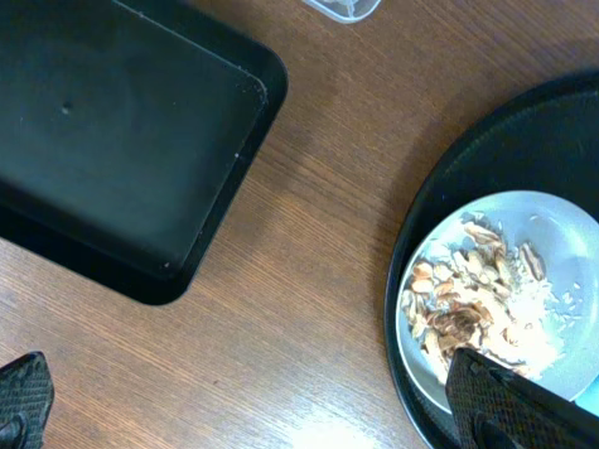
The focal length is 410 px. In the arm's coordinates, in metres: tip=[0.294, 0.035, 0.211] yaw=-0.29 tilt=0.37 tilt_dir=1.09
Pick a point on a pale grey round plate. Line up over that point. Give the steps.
Pale grey round plate: pixel (536, 218)
Going straight down, the gripper lands at: (230, 244)
Offset right in the picture ≈ 0.243 m
Offset up in the picture ≈ 0.021 m
Picture right, in the arm's axes = (cos(yaw), sin(yaw)) = (cos(-0.29), sin(-0.29)) = (0.958, -0.286)
Picture up, in the arm's axes = (-sin(yaw), cos(yaw)) = (0.286, 0.958)
Move = offset right × picture right + offset up × picture up = 0.243 × (0.958, -0.286) + 0.021 × (0.286, 0.958) = (0.239, -0.049) m
New position = tip + move = (0.294, 0.035) + (0.239, -0.049) = (0.533, -0.014) m
Distance to move = √(0.239² + (-0.049)²) = 0.244 m
Lined up to begin with (within 0.02 m)? 0.244 ≥ 0.02, so no
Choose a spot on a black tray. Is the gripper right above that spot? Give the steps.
Black tray: pixel (66, 117)
Going straight down, the gripper lands at: (230, 244)
Offset right in the picture ≈ -0.121 m
Offset up in the picture ≈ 0.095 m
Picture right, in the arm's axes = (cos(yaw), sin(yaw)) = (cos(-0.29), sin(-0.29)) = (0.958, -0.286)
Picture up, in the arm's axes = (-sin(yaw), cos(yaw)) = (0.286, 0.958)
Move = offset right × picture right + offset up × picture up = -0.121 × (0.958, -0.286) + 0.095 × (0.286, 0.958) = (-0.089, 0.126) m
New position = tip + move = (0.294, 0.035) + (-0.089, 0.126) = (0.205, 0.161) m
Distance to move = √((-0.089)² + 0.126²) = 0.154 m
Lined up (within 0.02 m)? 0.154 ≥ 0.02, so no
